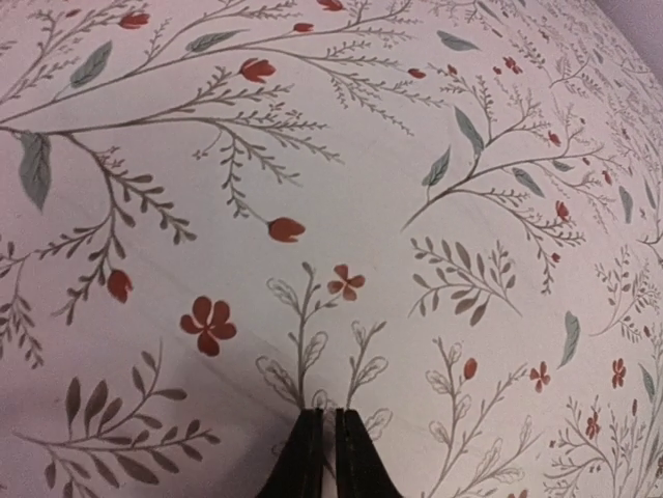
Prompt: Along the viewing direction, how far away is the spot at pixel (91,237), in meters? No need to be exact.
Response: ~0.10 m

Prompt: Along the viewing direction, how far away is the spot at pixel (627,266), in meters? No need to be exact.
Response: ~0.16 m

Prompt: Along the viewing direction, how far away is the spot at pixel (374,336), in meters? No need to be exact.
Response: ~0.11 m

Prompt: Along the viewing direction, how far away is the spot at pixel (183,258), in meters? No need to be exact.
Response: ~0.10 m

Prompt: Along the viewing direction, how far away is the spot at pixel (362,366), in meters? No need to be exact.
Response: ~0.11 m

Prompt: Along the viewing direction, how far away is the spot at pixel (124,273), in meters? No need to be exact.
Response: ~0.10 m

